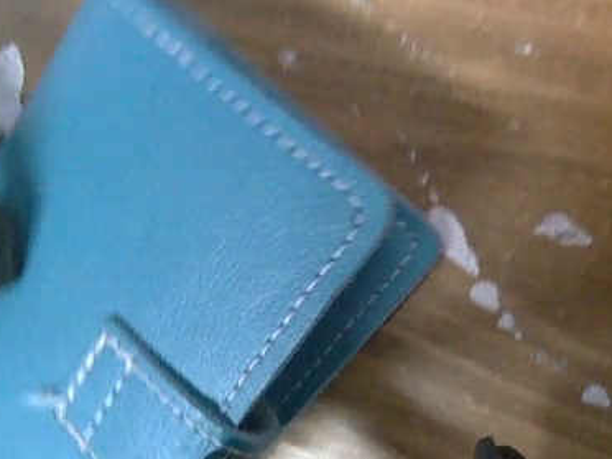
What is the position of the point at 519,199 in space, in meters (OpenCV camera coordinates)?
(0.034, -0.005, 0.102)

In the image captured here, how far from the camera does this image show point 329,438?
115 mm

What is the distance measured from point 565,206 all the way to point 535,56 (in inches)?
0.96

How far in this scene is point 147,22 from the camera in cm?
10.1

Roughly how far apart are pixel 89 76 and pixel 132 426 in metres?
0.055

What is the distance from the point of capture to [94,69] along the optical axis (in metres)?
0.105

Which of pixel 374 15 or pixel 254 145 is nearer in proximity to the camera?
pixel 254 145

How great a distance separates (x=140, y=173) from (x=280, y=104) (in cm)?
2.4

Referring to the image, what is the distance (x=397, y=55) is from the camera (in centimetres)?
11.0

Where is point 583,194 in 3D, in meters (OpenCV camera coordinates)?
(0.043, -0.005, 0.098)

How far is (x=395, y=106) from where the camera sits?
0.110 metres

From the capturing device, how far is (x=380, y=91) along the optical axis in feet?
0.365

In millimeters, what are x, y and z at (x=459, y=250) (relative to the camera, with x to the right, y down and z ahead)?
(26, 4, 106)

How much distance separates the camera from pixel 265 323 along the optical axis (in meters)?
0.089

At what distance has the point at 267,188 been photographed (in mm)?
90

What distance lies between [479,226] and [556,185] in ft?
0.045

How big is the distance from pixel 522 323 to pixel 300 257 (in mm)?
40

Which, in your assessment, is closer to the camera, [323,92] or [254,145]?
[254,145]

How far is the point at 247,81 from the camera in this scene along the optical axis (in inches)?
3.65
